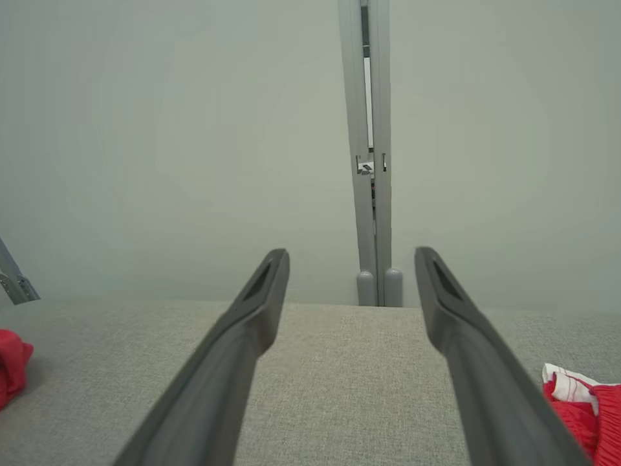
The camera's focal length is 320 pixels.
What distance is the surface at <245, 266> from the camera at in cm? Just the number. 70
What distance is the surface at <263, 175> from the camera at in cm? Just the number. 60
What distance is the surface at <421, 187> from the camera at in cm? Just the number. 56
